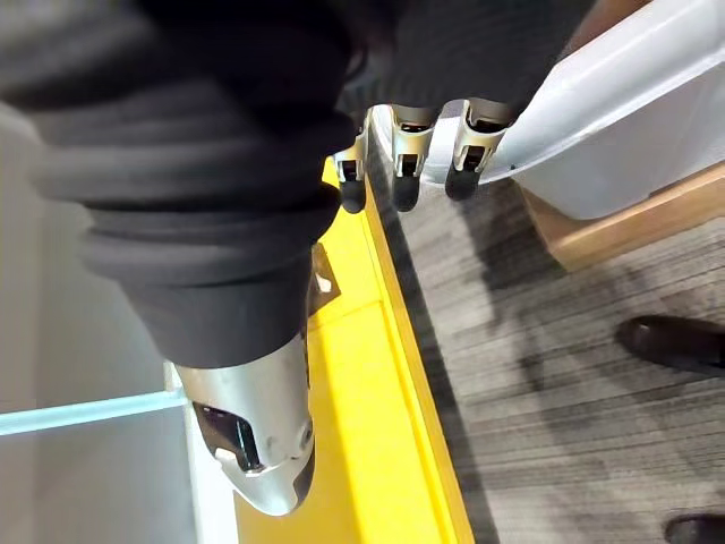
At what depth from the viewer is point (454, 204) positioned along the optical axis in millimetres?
688

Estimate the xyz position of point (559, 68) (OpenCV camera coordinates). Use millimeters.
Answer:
(77, -81, 129)

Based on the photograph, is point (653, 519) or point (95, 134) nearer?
point (95, 134)

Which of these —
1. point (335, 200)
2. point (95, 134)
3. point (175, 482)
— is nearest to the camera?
point (95, 134)

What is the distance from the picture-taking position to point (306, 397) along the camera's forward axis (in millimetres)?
78

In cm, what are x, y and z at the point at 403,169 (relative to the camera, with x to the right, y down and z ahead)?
(1.9, -4.5, 13.4)

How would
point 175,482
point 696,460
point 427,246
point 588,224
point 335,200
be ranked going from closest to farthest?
1. point 335,200
2. point 588,224
3. point 696,460
4. point 427,246
5. point 175,482

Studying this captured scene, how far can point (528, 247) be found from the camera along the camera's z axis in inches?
23.63

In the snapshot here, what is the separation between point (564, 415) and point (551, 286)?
0.206 metres

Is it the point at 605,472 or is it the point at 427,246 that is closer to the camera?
the point at 605,472

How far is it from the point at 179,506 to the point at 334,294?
762 mm

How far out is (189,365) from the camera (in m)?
0.063

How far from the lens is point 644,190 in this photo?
33.0cm

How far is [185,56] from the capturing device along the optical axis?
0.121 feet

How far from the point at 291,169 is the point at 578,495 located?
2.234 feet

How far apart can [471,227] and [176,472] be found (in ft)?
3.105

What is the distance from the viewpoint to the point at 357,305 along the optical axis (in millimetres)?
530

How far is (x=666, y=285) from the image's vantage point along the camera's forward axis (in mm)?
488

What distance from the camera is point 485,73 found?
0.064m

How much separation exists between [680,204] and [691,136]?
174 millimetres

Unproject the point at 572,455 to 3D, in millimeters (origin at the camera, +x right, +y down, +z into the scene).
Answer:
(338, 264, 534)

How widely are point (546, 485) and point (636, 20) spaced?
0.634 m

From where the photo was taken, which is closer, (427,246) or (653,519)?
(653,519)
